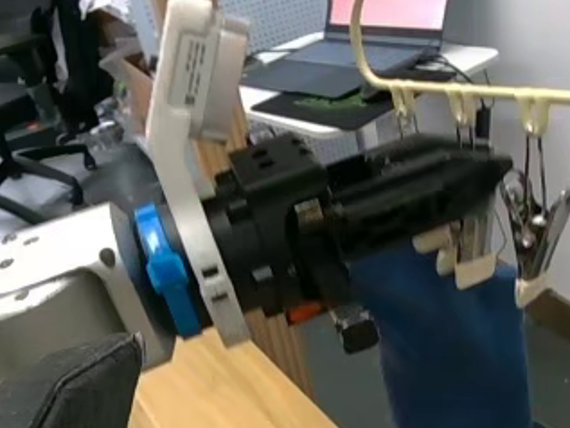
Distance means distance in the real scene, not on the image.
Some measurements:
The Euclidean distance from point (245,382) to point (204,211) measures 31.6 cm.
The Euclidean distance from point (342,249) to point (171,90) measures 7.9 cm.
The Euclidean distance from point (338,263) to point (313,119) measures 87.6 cm.
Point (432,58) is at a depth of 122.0 cm.
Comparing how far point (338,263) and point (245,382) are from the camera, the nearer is point (338,263).
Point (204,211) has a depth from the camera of 24.9 cm.
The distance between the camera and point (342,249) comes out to 25.2 cm.
